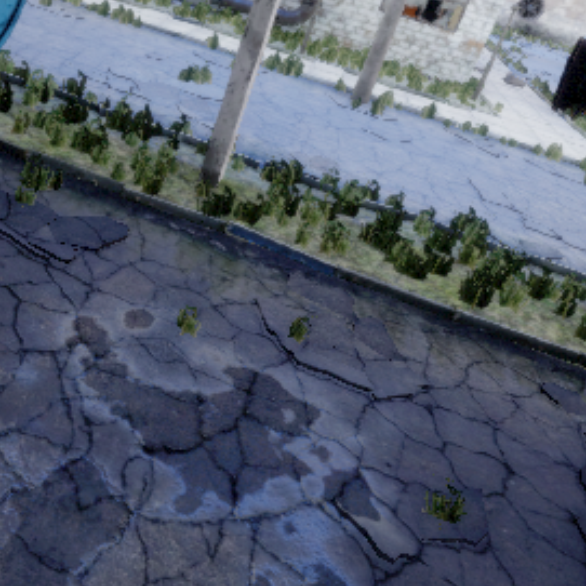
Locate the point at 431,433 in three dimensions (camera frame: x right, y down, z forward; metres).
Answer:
(1.19, 1.23, 7.22)

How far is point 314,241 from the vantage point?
10098 millimetres

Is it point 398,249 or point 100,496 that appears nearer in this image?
point 100,496

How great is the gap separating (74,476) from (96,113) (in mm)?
8189

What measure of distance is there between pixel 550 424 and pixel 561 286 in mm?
4074

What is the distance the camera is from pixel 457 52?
26602mm

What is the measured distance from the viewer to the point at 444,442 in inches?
283

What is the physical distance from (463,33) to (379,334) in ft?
69.6

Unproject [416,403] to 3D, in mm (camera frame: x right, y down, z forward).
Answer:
(1122, 1011, 7553)

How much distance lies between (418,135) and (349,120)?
1.90 m

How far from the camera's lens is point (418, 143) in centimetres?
1708

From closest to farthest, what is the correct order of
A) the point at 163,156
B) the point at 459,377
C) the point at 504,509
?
the point at 504,509 < the point at 459,377 < the point at 163,156

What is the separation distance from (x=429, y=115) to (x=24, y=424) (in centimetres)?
1679

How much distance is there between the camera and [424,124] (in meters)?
19.2

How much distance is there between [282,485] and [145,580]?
1.49 meters

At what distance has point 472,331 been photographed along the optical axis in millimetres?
9382

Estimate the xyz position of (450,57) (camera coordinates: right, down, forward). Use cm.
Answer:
(577, -896, 2669)

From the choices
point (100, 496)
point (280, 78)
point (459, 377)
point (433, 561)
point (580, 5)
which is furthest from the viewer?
point (580, 5)

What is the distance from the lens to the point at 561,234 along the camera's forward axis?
555 inches

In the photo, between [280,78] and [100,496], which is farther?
[280,78]

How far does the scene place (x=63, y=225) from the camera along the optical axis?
7.87m

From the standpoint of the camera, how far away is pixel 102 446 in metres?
5.39

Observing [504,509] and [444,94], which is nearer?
[504,509]
